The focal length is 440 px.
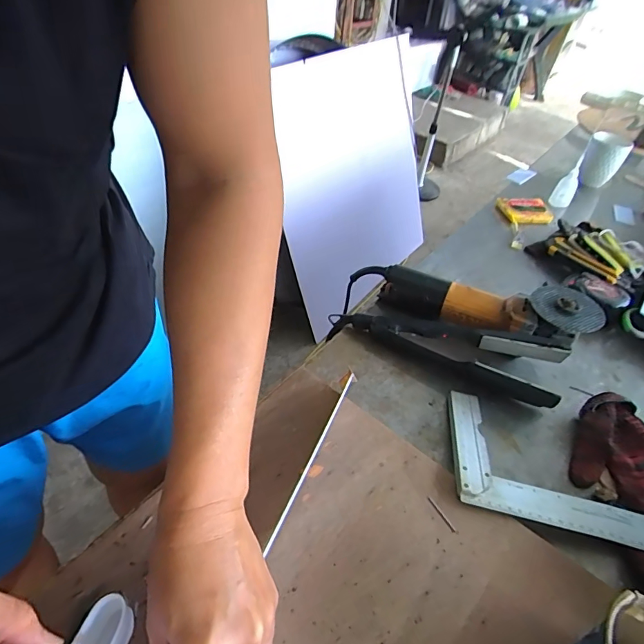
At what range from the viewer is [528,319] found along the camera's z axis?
56.1cm

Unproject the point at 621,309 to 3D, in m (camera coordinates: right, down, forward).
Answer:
(0.447, -0.019, 0.653)

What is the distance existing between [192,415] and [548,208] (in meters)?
0.879

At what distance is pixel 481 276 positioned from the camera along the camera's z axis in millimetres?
709

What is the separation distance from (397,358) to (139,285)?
1.098 feet

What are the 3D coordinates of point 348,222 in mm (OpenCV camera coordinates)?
(102, -381, 1669)

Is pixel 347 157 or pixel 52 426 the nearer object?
pixel 52 426

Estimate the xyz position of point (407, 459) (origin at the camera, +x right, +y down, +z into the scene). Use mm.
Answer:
(89, 143, 457)

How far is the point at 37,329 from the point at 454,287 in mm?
488

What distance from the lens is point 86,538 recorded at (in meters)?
1.089

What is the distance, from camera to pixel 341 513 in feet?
1.361

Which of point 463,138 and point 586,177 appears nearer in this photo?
point 586,177

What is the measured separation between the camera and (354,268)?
1.629 m

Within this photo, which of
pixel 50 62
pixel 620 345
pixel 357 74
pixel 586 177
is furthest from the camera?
pixel 357 74

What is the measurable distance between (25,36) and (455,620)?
47.3 cm

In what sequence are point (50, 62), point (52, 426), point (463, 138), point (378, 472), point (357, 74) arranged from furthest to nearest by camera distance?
point (463, 138)
point (357, 74)
point (52, 426)
point (378, 472)
point (50, 62)

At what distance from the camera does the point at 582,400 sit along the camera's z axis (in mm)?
566

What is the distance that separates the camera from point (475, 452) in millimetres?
465

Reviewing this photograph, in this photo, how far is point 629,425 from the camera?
53.0 centimetres

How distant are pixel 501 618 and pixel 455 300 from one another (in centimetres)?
36.5

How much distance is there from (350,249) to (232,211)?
137.4cm

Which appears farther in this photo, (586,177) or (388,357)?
(586,177)

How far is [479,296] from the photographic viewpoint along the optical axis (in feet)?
1.953
